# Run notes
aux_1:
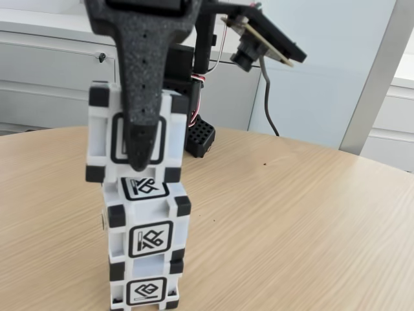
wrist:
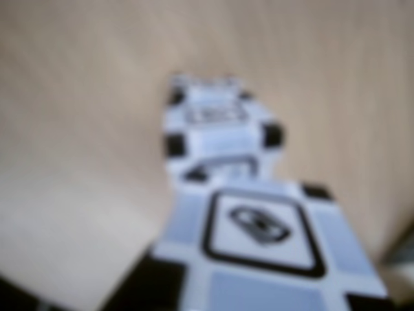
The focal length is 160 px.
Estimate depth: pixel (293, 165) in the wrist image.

7.0 inches

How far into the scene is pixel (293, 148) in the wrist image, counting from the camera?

6.8 inches

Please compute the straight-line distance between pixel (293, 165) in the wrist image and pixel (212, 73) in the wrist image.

5.2 inches

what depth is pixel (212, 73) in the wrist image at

5.9 inches

